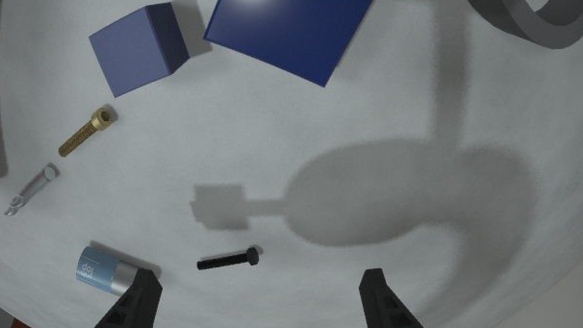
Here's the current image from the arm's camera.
(1) please estimate depth for pixel <63, 293>
Measure in centimeters. Answer in JSON.
Solution: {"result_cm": 20.1}
(2) Which has more distance from the camera: the bolt at <231, 260> or the block at <139, 48>? Answer in JSON.
Solution: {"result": "bolt"}
(3) Depth estimate for the battery at <105, 271>, please. Measure in centimeters. Answer in JSON.
Solution: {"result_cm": 14.1}
